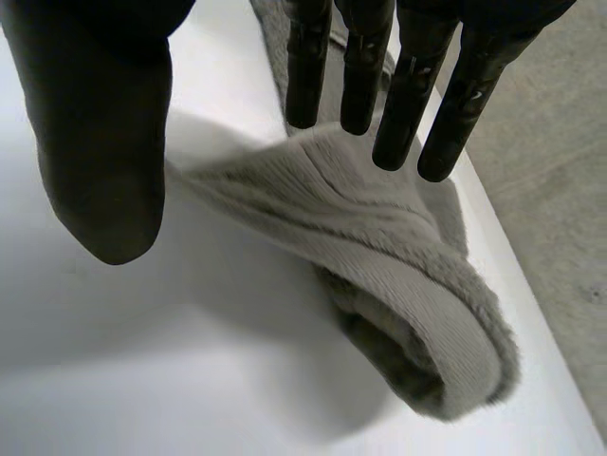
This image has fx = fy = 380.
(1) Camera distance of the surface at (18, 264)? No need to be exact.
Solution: About 17 centimetres.
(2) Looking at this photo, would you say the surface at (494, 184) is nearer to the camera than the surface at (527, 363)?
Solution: No.
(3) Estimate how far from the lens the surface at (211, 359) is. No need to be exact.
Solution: About 21 centimetres.
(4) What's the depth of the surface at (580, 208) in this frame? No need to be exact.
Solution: About 58 centimetres.
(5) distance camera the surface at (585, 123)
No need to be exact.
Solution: About 59 centimetres.
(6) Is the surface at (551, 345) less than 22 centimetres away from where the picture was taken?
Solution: No.
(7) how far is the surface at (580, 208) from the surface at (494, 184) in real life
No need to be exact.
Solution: About 14 centimetres.
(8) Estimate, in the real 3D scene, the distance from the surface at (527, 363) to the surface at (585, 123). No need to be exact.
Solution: About 39 centimetres.
